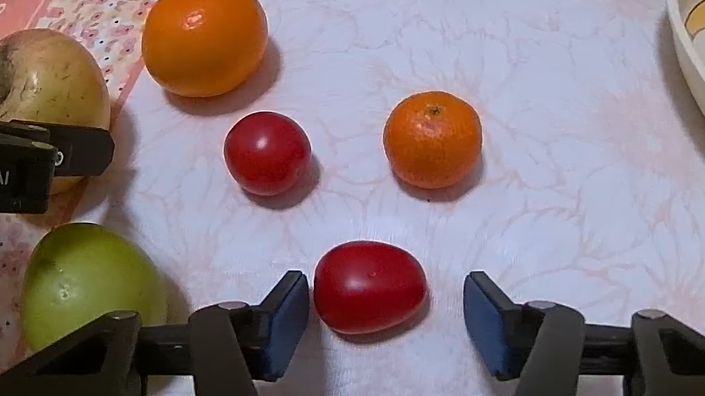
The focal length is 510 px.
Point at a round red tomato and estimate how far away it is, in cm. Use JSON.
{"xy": [267, 151], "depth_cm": 17.5}
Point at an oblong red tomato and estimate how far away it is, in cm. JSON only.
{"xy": [369, 288], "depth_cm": 14.6}
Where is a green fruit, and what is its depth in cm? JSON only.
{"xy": [91, 283], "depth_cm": 12.6}
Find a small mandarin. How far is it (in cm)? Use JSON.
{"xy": [432, 139], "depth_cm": 17.1}
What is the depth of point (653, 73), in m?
0.219
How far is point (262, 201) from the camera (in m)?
0.189
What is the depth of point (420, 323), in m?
0.161
